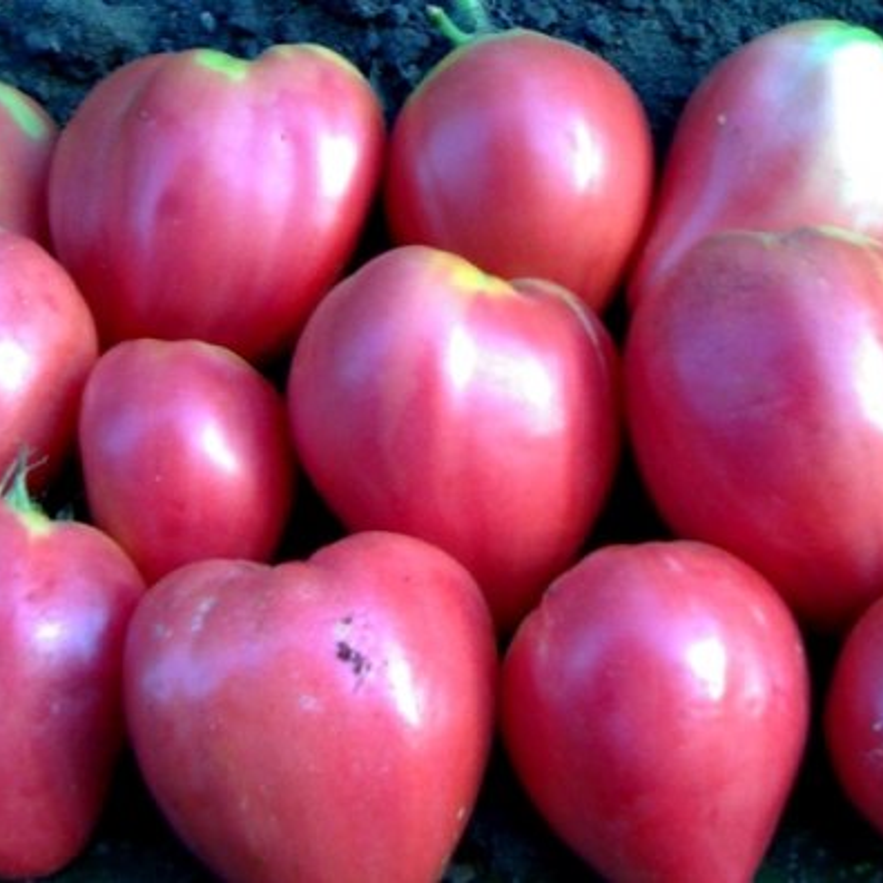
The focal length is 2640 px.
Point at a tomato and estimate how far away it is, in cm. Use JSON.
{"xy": [803, 413], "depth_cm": 66.9}
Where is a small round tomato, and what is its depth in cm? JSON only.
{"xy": [183, 453], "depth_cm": 69.0}
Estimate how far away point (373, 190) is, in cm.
77.4
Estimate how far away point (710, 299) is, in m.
0.69
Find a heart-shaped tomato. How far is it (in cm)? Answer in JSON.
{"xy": [462, 415], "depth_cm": 68.5}
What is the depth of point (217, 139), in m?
0.75
